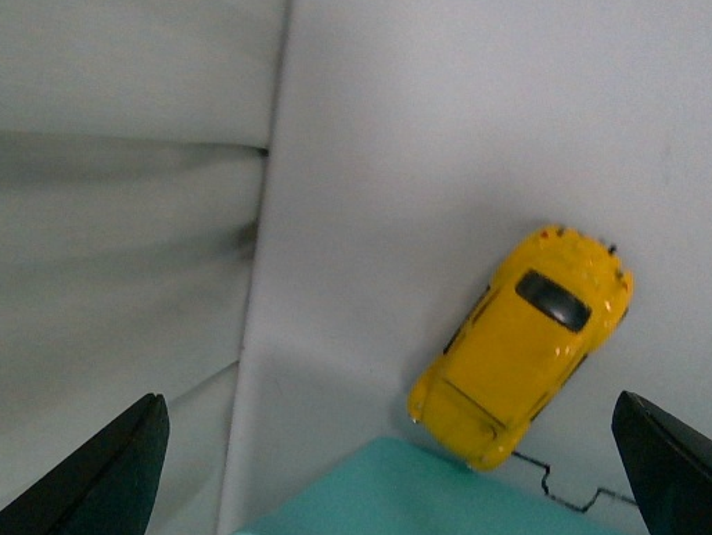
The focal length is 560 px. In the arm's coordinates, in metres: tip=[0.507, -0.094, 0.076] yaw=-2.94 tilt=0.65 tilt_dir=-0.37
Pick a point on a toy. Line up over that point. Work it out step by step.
Toy: at (524, 344)
Where the gripper would land: (521, 296)
Gap right in the picture: about 0.003 m
Gap up in the picture: about -0.017 m
Picture right, in the arm's axes = (cos(yaw), sin(yaw)) = (cos(-2.94), sin(-2.94)) = (-0.980, -0.200)
Picture up, in the arm's axes = (-sin(yaw), cos(yaw)) = (0.200, -0.980)
Move = gap right * picture right + gap up * picture up = 0.003 * (-0.980, -0.200) + (-0.017) * (0.200, -0.980) = (-0.006, 0.016) m
New position = tip + move = (0.507, -0.094) + (-0.006, 0.016) = (0.501, -0.078) m
Distance to move = sqrt((-0.006)^2 + 0.016^2) = 0.017 m
Lined up before moving (within 0.02 m)? 0.017 < 0.02, so yes
